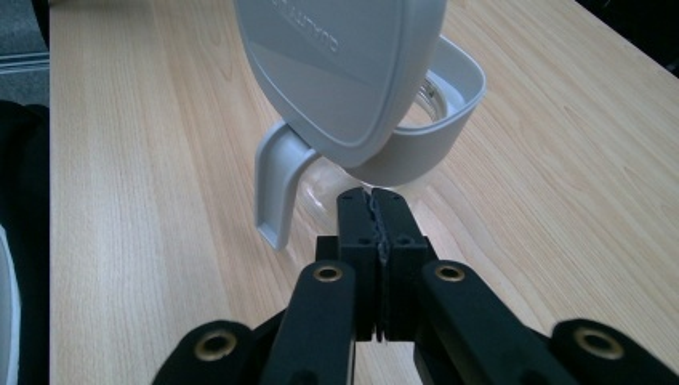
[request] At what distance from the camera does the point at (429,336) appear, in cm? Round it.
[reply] 7 cm
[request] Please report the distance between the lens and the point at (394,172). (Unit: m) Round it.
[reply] 0.16 m
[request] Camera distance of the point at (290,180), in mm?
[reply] 149 mm
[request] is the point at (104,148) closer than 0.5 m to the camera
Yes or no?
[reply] yes
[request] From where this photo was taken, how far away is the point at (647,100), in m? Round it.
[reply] 0.36 m
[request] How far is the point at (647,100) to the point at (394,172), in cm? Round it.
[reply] 37 cm
